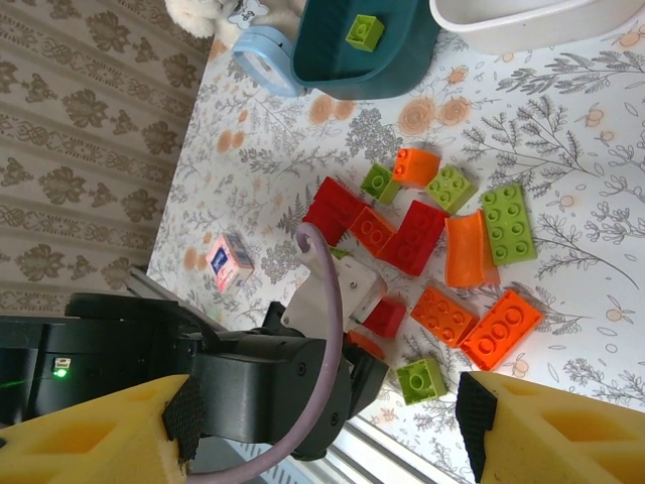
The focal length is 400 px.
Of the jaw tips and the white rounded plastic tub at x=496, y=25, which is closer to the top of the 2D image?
the white rounded plastic tub at x=496, y=25
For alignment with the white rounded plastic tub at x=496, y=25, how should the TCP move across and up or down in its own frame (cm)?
right by 13.2 / up by 9.5
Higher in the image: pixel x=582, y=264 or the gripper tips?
pixel x=582, y=264
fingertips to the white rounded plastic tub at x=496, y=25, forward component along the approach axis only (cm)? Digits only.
26.9
